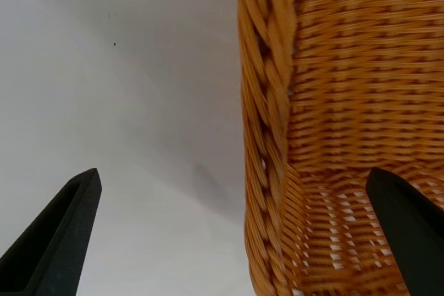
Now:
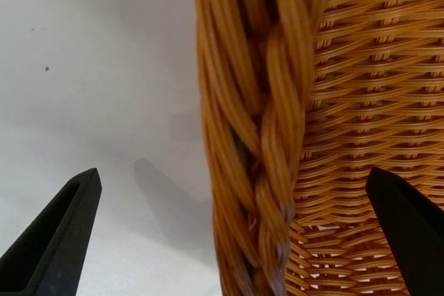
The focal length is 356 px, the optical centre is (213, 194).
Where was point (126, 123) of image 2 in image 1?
[164, 88]
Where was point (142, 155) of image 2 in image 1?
[174, 114]
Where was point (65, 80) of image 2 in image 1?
[123, 53]
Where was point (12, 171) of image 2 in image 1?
[76, 127]
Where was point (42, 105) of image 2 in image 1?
[105, 73]
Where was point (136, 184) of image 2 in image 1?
[168, 140]
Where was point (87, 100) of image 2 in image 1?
[137, 69]
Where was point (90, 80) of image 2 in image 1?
[141, 54]
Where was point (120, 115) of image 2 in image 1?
[160, 81]
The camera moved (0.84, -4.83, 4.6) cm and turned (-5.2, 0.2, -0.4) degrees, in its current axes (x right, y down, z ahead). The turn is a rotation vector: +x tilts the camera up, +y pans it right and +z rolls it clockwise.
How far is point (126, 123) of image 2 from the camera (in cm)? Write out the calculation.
Match in image 1: (164, 88)
Lens distortion: small
Corrected for the turn = (164, 88) rotated by (5.2, -0.2, 0.4) degrees = (162, 51)
Disparity in y = 51 - 123 = -72 px
Pixels from centre = 51 - 194 = -143 px
Depth = (focal length · move down - pixels from centre · move ahead) / disparity = (356 · (-4.83) - (-143) · 4.6) / (-72) = (-1719.48 - (-657.8)) / (-72) = -1061.68 / (-72) = 14.7 cm
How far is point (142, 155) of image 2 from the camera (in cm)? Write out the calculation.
Match in image 1: (174, 114)
Lens distortion: small
Corrected for the turn = (174, 114) rotated by (5.2, -0.2, 0.4) degrees = (172, 79)
Disparity in y = 79 - 155 = -76 px
Pixels from centre = 79 - 194 = -115 px
Depth = (focal length · move down - pixels from centre · move ahead) / disparity = (356 · (-4.83) - (-115) · 4.6) / (-76) = (-1719.48 - (-529)) / (-76) = -1190.48 / (-76) = 15.7 cm
